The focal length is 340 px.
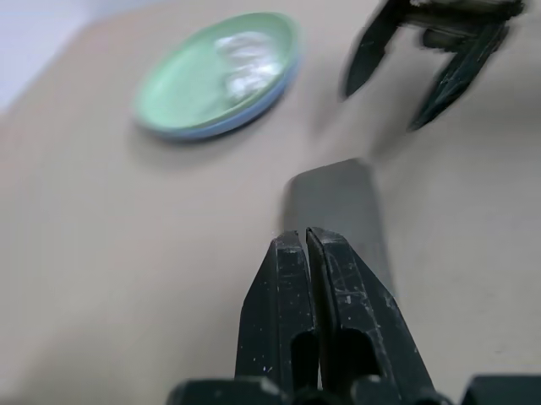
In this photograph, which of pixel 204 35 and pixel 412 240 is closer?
pixel 412 240

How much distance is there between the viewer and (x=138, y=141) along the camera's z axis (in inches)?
14.33

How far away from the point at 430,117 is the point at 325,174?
0.261 feet

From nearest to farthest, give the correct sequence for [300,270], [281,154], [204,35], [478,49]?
[300,270] → [478,49] → [281,154] → [204,35]

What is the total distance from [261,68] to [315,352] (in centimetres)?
31.6

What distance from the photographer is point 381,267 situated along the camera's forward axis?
0.655 feet

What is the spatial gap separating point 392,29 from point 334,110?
0.078m

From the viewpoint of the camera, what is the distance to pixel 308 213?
0.756 feet

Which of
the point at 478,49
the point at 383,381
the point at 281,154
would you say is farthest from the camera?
the point at 281,154

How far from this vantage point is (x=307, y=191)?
0.242 meters

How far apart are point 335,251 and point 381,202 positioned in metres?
0.158

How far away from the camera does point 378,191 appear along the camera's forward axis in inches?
9.14

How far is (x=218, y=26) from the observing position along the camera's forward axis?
42.9cm

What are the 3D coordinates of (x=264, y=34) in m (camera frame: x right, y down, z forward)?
(-0.008, -0.197, 0.384)

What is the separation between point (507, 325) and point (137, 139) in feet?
1.178

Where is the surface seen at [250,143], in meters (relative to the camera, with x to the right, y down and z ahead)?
(-0.018, -0.055, 0.301)

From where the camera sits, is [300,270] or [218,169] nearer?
[300,270]

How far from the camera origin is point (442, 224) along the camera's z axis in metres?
0.205

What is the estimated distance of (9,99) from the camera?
22.92 inches

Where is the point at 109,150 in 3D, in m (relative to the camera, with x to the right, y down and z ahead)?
(-0.182, -0.061, 0.374)

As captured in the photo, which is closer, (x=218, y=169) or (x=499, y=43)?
(x=499, y=43)

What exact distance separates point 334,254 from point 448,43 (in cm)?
21.7

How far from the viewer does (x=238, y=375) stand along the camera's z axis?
0.057m
